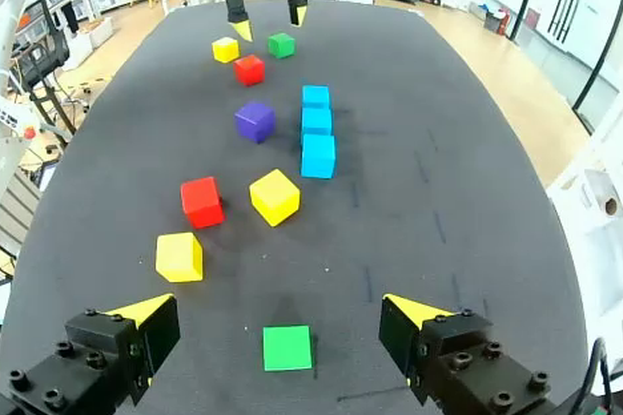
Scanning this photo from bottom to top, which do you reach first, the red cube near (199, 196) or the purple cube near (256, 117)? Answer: the red cube
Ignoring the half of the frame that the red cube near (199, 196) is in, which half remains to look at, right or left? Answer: right
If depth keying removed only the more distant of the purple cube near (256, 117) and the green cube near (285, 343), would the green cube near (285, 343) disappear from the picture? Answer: no
